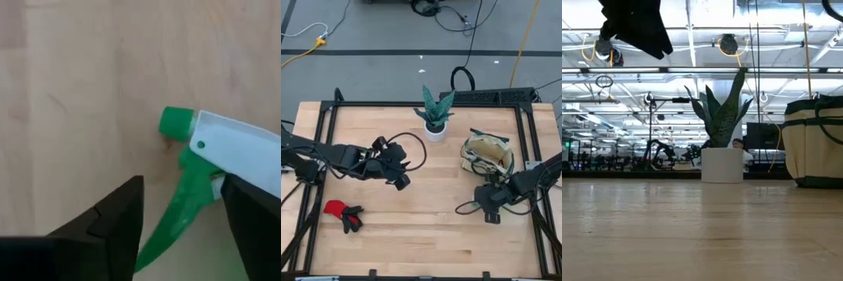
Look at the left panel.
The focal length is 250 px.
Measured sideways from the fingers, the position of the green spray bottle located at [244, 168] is 24 millimeters to the right.
